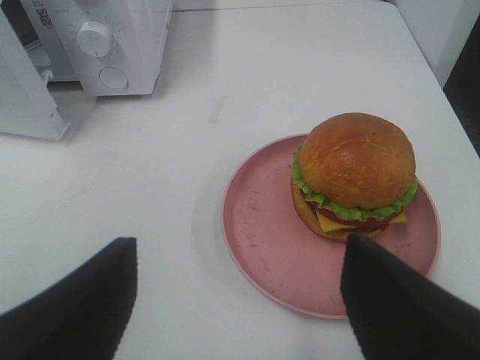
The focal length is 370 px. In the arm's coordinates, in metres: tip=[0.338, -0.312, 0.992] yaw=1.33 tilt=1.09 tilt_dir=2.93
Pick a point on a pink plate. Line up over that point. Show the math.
Pink plate: at (262, 248)
Going straight down, the gripper lands: below the picture
Error right in the picture ≈ 0.015 m
Error up in the picture ≈ 0.131 m
Picture right, in the arm's axes = (cos(yaw), sin(yaw)) = (cos(1.33), sin(1.33)) = (0.238, 0.971)
Picture up, in the arm's axes = (-sin(yaw), cos(yaw)) = (-0.971, 0.238)
Move = error right × picture right + error up × picture up = 0.015 × (0.238, 0.971) + 0.131 × (-0.971, 0.238) = (-0.124, 0.046) m
Goal = tip + move = (0.338, -0.312) + (-0.124, 0.046) = (0.214, -0.266) m
Length of the move = √((-0.124)² + 0.046²) = 0.132 m
Lined up to begin with (within 0.02 m)? 0.132 ≥ 0.02, so no
